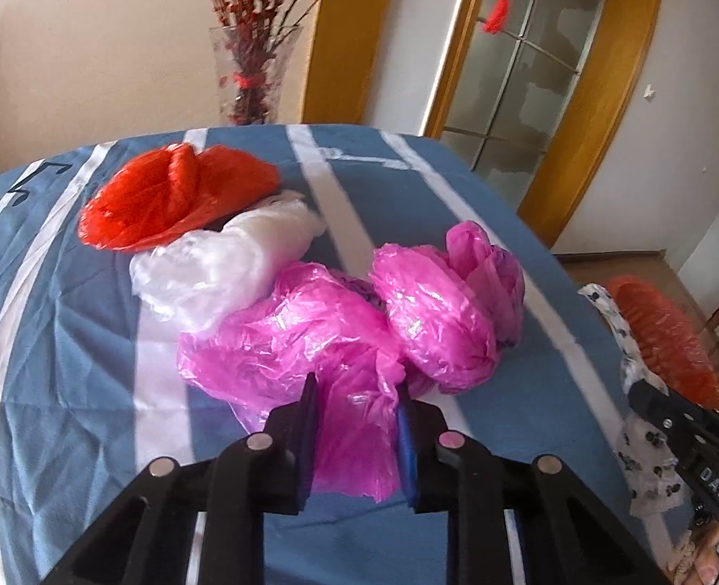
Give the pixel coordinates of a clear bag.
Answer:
(220, 267)

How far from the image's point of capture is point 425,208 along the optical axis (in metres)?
0.299

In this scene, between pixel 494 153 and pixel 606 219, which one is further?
pixel 606 219

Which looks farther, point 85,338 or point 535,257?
point 535,257

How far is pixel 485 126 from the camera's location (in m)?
1.252

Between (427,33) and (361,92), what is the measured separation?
0.254 m

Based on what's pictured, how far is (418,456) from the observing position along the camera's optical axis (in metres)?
0.071

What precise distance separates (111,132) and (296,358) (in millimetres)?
864

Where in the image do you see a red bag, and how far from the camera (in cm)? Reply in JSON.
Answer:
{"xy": [166, 197], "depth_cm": 17.4}

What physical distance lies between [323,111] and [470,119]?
79.1cm

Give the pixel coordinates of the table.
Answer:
(65, 379)

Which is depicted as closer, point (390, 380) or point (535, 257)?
point (390, 380)

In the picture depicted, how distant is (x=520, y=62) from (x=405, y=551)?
1.582 meters

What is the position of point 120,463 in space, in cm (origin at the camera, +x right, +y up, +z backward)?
(-10.8, -7.6, -10.3)

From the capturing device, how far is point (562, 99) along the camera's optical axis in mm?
1208

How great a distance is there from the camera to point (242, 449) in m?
0.069

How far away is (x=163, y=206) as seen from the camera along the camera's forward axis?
0.565ft

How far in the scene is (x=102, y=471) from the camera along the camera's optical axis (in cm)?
9.6

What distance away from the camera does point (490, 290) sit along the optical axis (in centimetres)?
12.1

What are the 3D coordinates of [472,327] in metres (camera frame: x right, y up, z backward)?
(0.036, -0.011, -0.101)
